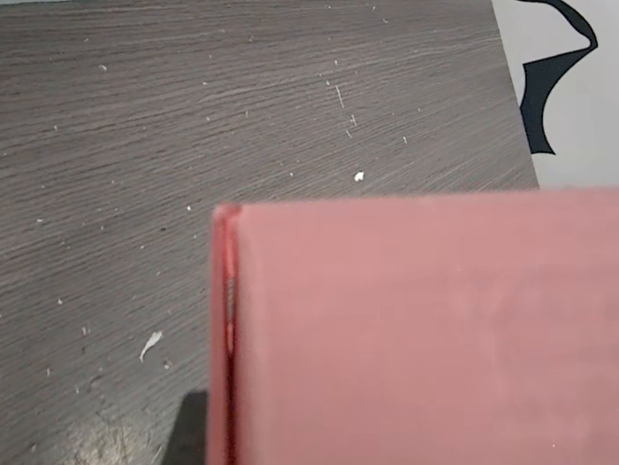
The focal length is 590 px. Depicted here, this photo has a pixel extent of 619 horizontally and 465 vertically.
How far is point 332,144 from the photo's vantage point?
42.9cm

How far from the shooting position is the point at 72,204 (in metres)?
0.262

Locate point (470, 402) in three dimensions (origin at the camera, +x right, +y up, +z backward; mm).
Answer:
(16, -15, -68)

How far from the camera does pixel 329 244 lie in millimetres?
74

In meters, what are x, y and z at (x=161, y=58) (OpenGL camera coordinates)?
(-0.080, 0.088, -0.307)

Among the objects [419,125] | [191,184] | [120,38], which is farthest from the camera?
[419,125]

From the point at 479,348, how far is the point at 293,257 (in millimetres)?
22

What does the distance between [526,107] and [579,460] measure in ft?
2.596

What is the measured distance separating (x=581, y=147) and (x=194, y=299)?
2.026ft

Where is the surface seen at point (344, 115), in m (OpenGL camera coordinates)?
(0.025, 0.083, -0.443)

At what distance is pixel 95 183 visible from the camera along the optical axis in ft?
0.893

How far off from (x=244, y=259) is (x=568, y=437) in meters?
0.036

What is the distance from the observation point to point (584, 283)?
7.5cm

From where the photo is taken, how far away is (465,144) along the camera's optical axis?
60.6 centimetres

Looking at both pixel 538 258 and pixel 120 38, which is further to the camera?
pixel 120 38

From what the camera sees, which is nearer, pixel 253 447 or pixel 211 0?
pixel 253 447

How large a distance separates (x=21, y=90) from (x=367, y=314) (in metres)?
0.227

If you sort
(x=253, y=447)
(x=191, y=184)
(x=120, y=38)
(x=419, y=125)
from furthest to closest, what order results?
(x=419, y=125)
(x=191, y=184)
(x=120, y=38)
(x=253, y=447)

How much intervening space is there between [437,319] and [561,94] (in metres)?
0.779

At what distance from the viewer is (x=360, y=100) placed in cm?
46.4

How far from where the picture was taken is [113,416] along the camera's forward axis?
27.8 cm

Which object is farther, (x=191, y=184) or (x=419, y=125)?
(x=419, y=125)

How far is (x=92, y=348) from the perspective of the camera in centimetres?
27.0
